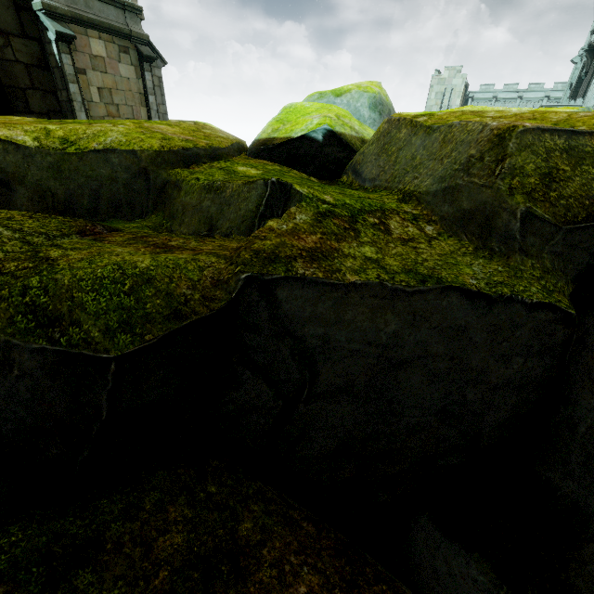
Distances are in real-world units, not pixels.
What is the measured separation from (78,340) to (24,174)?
6.60 feet

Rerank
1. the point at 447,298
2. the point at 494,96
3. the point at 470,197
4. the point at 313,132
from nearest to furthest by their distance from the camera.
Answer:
the point at 447,298, the point at 470,197, the point at 313,132, the point at 494,96

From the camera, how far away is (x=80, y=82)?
41.5 feet

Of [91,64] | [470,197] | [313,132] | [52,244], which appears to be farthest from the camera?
[91,64]

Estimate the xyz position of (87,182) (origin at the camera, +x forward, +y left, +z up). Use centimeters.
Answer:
(233, 164, 90)

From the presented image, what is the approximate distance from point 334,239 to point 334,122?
2525 millimetres

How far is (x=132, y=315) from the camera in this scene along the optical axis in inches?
44.4

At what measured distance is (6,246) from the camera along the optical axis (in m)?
1.31

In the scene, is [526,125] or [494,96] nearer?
[526,125]

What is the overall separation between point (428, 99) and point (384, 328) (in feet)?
190

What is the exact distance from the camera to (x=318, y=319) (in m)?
1.37

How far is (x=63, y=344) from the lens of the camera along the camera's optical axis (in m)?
1.04

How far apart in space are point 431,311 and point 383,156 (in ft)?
5.64

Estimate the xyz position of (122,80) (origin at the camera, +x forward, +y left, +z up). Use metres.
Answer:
(14.01, 8.21, 10.22)

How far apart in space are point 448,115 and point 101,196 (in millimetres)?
2777

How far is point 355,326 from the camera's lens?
1.38 m

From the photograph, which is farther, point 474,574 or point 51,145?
point 51,145

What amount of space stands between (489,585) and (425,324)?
4.42 ft

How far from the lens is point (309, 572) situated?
1.21 m

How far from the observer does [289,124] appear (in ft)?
12.0

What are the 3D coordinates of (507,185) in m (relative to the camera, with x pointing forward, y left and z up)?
(1.51, -1.07, 0.57)

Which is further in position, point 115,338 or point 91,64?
point 91,64

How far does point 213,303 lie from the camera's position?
4.06ft
